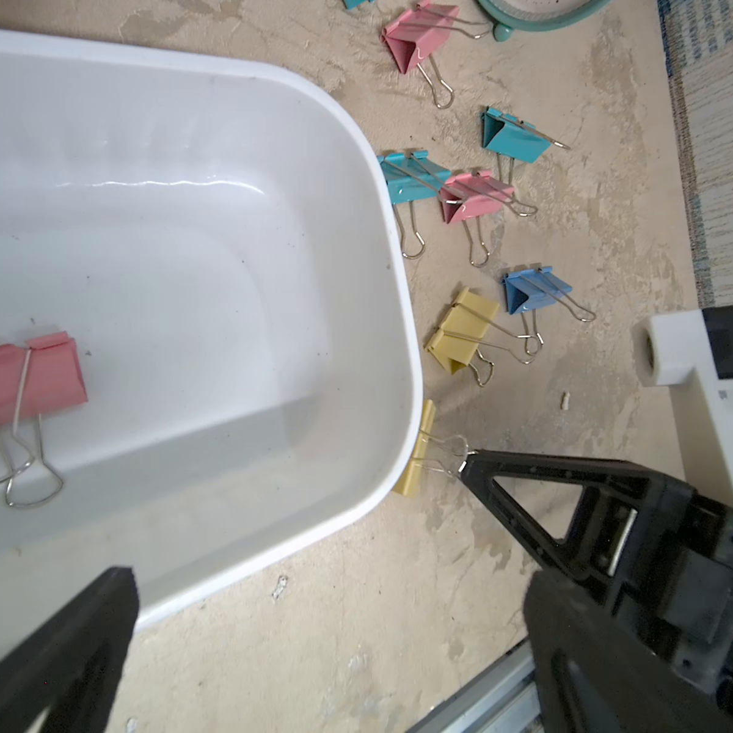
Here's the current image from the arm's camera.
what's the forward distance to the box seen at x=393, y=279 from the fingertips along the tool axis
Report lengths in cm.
The box seen at x=393, y=279 is 11cm ahead.
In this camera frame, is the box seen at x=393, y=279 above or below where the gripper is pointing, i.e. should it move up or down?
Move up in the image.
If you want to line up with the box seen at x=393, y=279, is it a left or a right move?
Should be right.
